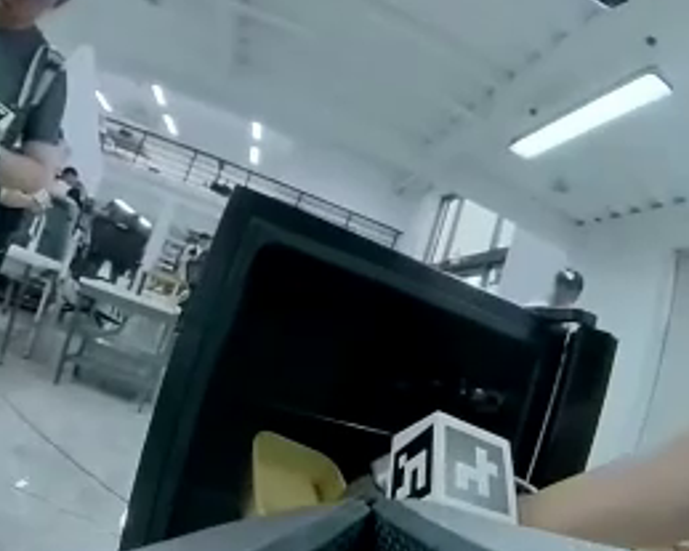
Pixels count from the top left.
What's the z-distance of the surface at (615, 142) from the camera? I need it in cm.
approximately 263.0 cm
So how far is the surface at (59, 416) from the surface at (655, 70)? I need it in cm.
approximately 384.9 cm
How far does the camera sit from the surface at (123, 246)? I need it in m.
approximately 3.573 m
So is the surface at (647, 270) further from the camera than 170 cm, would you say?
yes
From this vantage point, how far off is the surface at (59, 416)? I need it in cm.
approximately 217.3 cm
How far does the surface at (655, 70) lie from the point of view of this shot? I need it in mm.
approximately 1548 mm
